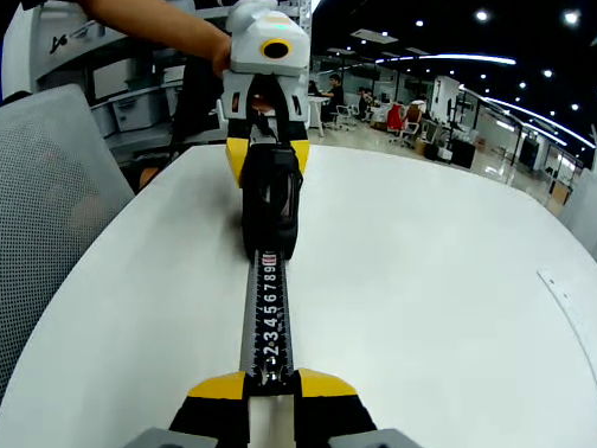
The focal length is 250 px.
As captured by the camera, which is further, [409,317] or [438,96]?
[438,96]

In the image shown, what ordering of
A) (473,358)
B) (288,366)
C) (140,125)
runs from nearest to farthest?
(288,366) → (473,358) → (140,125)

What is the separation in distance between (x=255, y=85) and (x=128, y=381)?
28.2 centimetres

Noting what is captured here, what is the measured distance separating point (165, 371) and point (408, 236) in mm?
265

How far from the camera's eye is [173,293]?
0.549ft

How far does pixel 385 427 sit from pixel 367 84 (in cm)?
647.6

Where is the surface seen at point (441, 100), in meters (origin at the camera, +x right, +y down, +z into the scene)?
(3.277, -2.895, 4.539)

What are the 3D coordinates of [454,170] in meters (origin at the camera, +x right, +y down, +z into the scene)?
(0.440, -0.163, 0.600)

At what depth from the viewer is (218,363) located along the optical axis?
0.411ft

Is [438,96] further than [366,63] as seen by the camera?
No

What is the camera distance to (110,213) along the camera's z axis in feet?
0.860

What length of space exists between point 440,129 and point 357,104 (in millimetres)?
1982

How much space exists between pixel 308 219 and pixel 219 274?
0.397 ft

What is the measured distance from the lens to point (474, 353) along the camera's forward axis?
13.8 cm

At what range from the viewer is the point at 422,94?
5049 millimetres

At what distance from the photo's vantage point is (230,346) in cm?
13.7

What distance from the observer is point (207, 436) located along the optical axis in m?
0.050

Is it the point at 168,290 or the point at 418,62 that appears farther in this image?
the point at 418,62

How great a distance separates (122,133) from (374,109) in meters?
5.017

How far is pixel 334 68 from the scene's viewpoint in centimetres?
513.6

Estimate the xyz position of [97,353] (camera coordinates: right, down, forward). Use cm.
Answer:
(-13.3, 8.3, 10.9)

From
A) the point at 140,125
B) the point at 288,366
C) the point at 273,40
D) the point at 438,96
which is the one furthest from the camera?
the point at 438,96

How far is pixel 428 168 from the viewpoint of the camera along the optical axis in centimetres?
54.4
